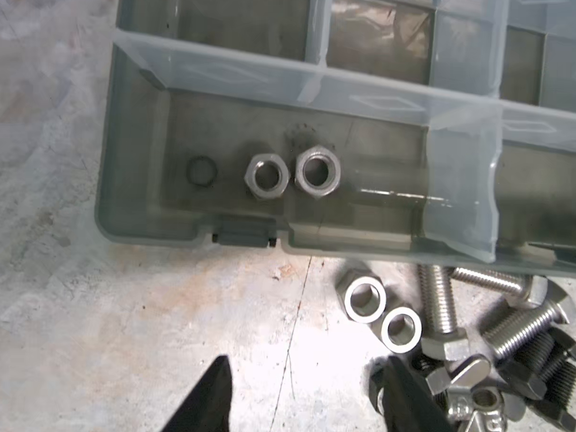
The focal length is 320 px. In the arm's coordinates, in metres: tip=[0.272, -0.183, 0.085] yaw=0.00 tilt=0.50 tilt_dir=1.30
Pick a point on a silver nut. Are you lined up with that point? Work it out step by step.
Silver nut: at (264, 161)
Going straight down, the gripper lands at: (281, 291)
Offset right in the image ≈ -0.010 m
Offset up in the image ≈ 0.064 m
Image right, in the arm's axes = (cos(yaw), sin(yaw)) = (cos(0.00), sin(0.00)) = (1.000, 0.000)
Image up, in the arm's axes = (-sin(yaw), cos(yaw)) = (0.000, 1.000)
Move = offset right · image right + offset up · image up = -0.010 · (1.000, 0.000) + 0.064 · (0.000, 1.000) = (-0.010, 0.064) m
Goal = tip + move = (0.272, -0.183) + (-0.010, 0.064) = (0.262, -0.119) m
Distance to move = √((-0.010)² + 0.064²) = 0.065 m
Lined up (within 0.02 m)? 0.065 ≥ 0.02, so no
